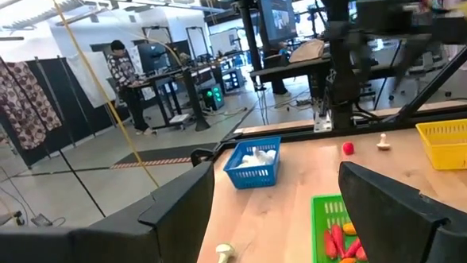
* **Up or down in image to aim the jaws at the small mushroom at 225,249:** down
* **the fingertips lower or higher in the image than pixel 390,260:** higher
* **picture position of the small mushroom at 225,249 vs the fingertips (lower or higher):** lower
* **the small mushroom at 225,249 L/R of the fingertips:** left
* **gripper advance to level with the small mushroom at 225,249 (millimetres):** 194
